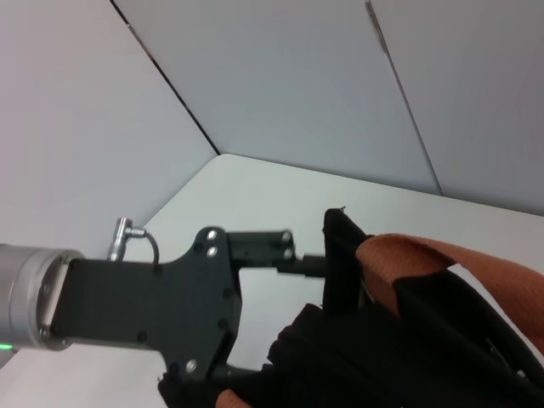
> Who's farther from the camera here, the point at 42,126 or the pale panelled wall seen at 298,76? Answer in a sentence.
Of the pair the point at 42,126 and the pale panelled wall seen at 298,76, the one farther out is the point at 42,126.
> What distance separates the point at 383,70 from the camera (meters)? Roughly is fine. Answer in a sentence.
The camera sees the point at 383,70 at a depth of 0.45 m.
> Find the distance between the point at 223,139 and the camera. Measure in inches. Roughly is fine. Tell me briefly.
The point at 223,139 is at a depth of 30 in.
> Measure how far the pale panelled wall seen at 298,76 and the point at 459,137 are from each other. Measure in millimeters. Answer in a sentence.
The pale panelled wall seen at 298,76 and the point at 459,137 sit about 174 mm from each other.
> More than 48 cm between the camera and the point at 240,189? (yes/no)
yes
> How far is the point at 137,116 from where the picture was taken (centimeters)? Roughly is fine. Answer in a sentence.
In camera coordinates, the point at 137,116 has a depth of 73 cm.
